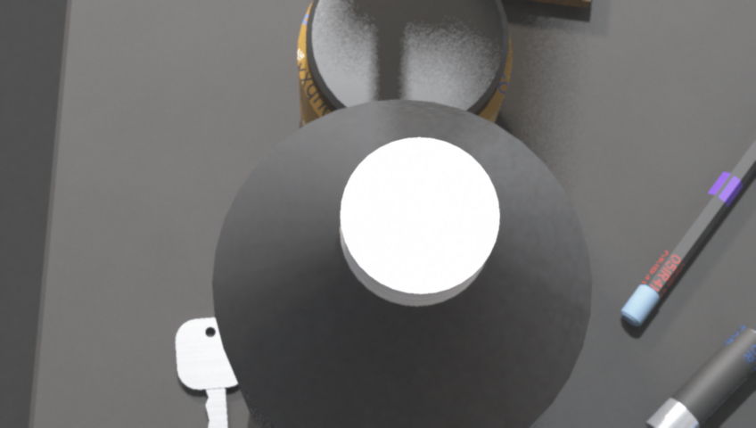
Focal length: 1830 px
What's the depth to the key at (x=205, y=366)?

~25.4 inches

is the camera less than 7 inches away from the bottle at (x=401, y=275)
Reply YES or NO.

NO

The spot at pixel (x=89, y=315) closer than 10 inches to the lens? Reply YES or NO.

NO

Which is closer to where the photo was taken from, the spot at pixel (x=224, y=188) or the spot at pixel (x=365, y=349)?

the spot at pixel (x=365, y=349)

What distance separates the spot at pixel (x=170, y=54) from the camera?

~26.5 inches

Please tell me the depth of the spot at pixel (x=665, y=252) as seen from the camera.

~25.9 inches

